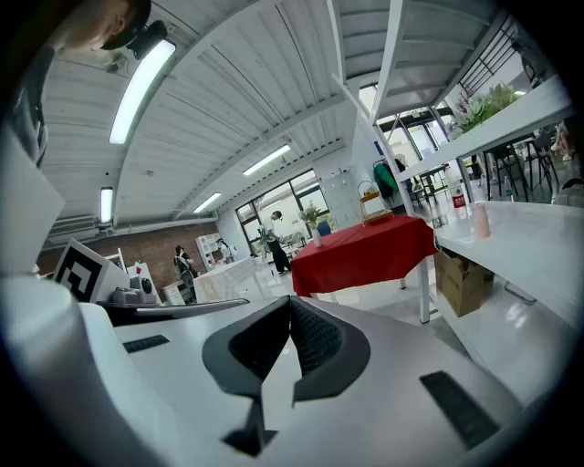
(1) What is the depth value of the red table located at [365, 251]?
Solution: About 2.3 ft.
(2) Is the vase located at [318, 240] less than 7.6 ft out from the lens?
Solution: Yes.
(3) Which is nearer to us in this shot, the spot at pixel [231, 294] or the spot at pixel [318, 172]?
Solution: The spot at pixel [231, 294].
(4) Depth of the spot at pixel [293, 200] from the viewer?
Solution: About 14.2 ft.
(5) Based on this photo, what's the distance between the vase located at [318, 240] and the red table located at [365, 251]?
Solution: About 1.1 ft.
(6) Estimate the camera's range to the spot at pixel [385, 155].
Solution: About 2.5 ft.
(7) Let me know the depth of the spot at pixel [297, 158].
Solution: About 12.9 ft.
